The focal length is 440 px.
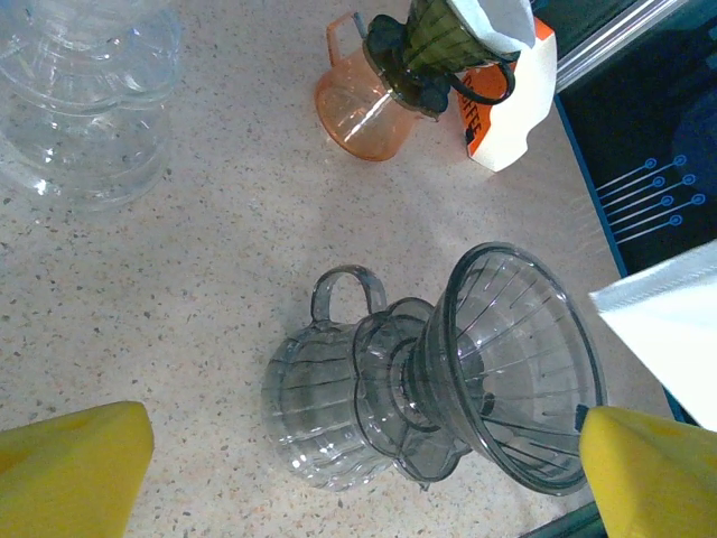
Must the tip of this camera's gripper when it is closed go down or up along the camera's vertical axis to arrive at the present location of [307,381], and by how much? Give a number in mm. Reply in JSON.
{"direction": "down", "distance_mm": 31}

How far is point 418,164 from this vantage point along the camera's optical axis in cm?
49.0

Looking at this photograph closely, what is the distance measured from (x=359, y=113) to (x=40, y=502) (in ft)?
1.18

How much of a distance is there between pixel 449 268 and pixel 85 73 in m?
0.35

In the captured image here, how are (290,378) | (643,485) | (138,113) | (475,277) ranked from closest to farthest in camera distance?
(643,485)
(475,277)
(290,378)
(138,113)

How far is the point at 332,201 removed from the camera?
1.277 ft

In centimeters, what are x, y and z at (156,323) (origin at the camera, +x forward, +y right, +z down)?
(26.4, -12.3, 3.3)

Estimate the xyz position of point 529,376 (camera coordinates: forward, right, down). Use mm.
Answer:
(222, 87, 55)

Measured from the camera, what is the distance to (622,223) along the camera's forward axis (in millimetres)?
779

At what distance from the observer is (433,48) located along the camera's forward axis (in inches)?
12.78

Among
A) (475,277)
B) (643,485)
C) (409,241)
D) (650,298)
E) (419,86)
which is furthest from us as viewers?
(409,241)

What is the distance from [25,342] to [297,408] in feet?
0.48

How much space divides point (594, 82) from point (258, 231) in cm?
80.9

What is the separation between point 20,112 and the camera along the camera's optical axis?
26.1cm

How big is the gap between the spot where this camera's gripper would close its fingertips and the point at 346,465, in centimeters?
17.0

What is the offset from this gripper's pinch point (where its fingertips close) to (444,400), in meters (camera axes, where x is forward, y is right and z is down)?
(0.072, 0.031, 0.016)

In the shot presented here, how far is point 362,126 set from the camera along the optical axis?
15.17 inches

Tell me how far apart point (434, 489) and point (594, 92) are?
81.9 cm

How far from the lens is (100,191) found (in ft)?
0.89

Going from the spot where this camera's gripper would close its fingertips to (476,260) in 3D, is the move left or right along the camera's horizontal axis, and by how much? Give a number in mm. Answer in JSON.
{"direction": "right", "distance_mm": 49}

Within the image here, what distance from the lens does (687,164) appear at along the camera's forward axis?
70.5 centimetres

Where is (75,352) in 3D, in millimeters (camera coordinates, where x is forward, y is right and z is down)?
(234, -153, 46)

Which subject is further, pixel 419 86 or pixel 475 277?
pixel 419 86

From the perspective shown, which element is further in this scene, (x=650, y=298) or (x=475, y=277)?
(x=475, y=277)

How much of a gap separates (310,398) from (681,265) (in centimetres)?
18.4

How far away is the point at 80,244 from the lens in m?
0.26
